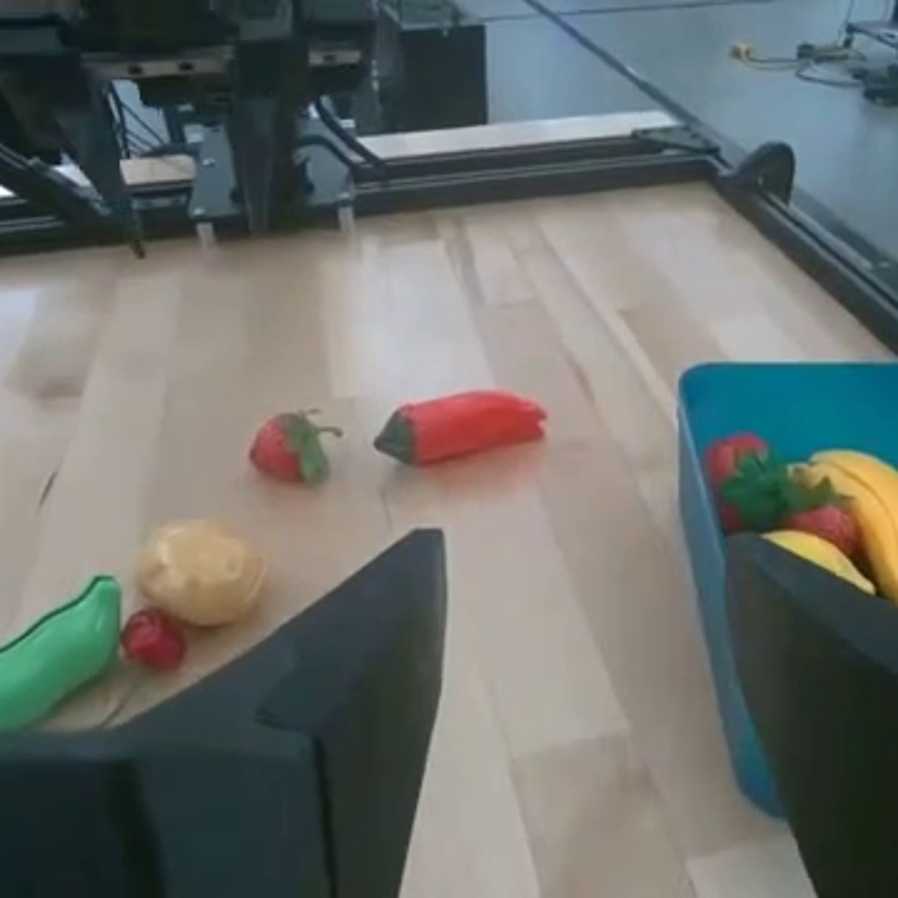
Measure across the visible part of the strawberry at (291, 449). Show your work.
Actual size ≈ 3.6 cm
Edges: (282, 480), (304, 411)
Size in the image = √((304 − 282)² + (480 − 411)²) = 72 px
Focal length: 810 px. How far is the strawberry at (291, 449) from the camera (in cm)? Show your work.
Distance from the camera = focal length × actual size / size in the image = 810 × 3.6 / 72 = 40.5 cm
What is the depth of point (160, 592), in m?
0.318
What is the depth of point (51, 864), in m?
0.037
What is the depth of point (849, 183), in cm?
280.7
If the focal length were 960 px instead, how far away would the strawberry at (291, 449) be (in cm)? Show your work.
Distance from the camera = focal length × actual size / size in the image = 960 × 3.6 / 72 = 48.0 cm
